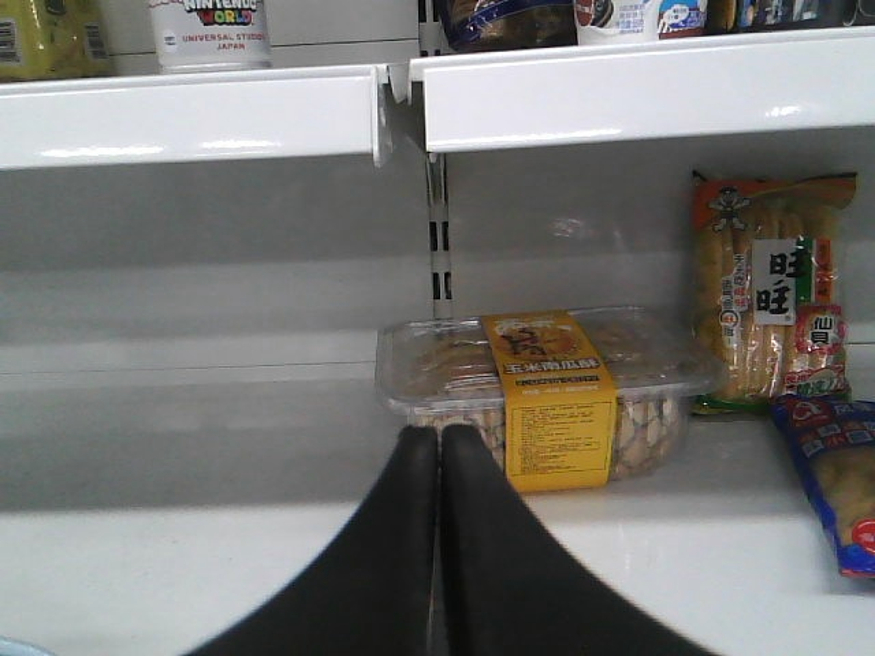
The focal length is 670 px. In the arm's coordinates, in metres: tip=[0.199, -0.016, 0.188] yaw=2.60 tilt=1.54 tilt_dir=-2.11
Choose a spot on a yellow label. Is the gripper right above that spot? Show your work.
Yellow label: pixel (561, 392)
Going straight down, the gripper lands: below the image
Gap right in the image ≈ 0.078 m
Gap up in the image ≈ 0.284 m
Image right, in the arm's axes = (cos(yaw), sin(yaw)) = (cos(2.60), sin(2.60)) = (-0.857, 0.516)
Image up, in the arm's axes = (-sin(yaw), cos(yaw)) = (-0.516, -0.857)
Move = gap right × image right + gap up × image up = 0.078 × (-0.857, 0.516) + 0.284 × (-0.516, -0.857) = (-0.213, -0.203) m
Target = tip + move = (0.199, -0.016) + (-0.213, -0.203) = (-0.014, -0.219) m
Distance to move = √((-0.213)² + (-0.203)²) = 0.294 m
Lined up (within 0.02 m)? 0.294 ≥ 0.02, so no
